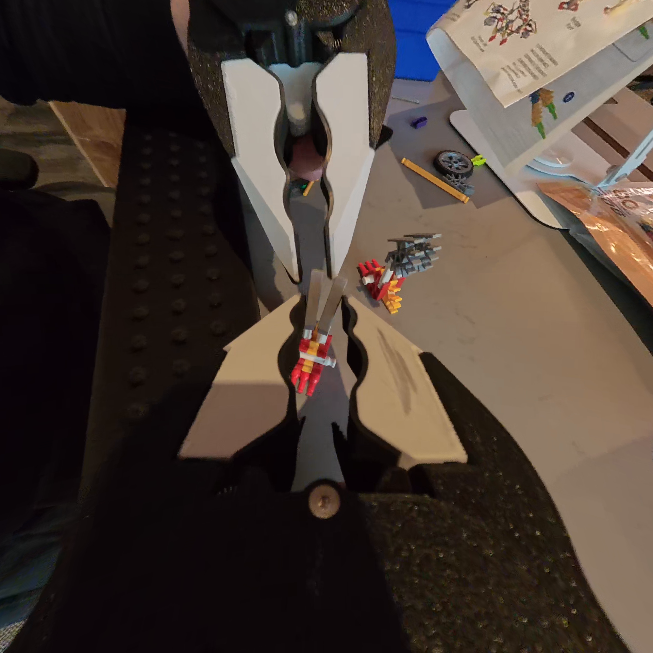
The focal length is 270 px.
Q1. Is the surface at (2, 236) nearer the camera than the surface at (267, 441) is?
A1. no

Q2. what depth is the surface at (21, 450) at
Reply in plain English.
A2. Roughly 17.9 cm from the viewpoint.

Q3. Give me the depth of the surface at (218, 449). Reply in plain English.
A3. About 6.4 cm.

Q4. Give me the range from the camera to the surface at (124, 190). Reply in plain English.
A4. Close to 22.5 cm.

